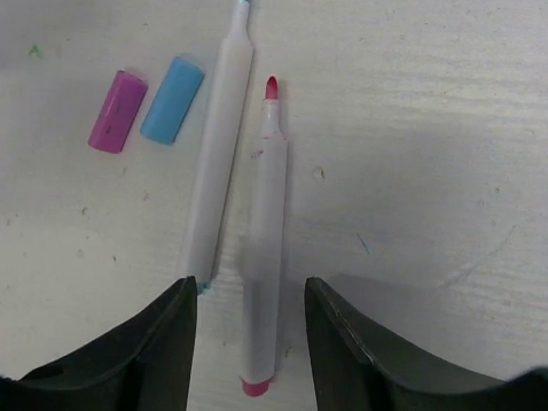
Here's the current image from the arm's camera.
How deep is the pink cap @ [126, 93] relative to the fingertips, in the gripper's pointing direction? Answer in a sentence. Only counting the approach direction, the pink cap @ [126, 93] is forward of the fingertip plane by 2.4 inches.
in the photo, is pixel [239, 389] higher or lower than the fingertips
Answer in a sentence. Pixel [239, 389] is lower in the photo.
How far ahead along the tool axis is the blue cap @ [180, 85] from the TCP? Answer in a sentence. The forward offset of the blue cap @ [180, 85] from the gripper's fingertips along the approach axis is 2.2 inches.
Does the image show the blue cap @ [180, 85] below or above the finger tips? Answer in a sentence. In the image, the blue cap @ [180, 85] is above the finger tips.
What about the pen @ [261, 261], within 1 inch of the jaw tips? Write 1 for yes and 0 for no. 1
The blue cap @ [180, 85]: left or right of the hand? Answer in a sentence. To reach the blue cap @ [180, 85], the hand has to go left.
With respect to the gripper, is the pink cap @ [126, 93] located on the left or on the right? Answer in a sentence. To center on the pink cap @ [126, 93], the arm must translate left.
